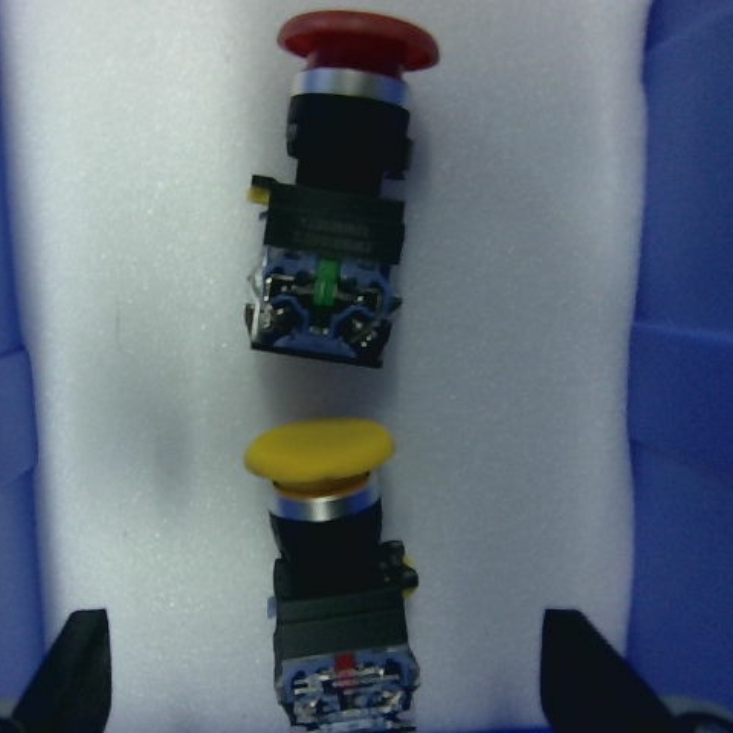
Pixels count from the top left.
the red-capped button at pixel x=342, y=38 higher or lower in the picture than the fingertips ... higher
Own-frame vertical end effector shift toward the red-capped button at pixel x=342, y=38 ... up
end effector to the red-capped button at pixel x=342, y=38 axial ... 10mm
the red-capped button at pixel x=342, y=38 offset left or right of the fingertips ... 2mm right
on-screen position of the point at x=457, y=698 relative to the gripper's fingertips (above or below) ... below
